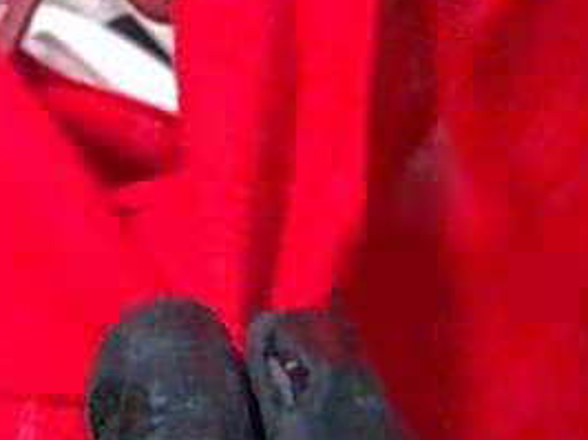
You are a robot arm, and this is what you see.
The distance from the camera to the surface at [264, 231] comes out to 0.114m.
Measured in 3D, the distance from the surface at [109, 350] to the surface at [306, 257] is 0.034m.
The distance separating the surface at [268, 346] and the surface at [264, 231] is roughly 0.034m.
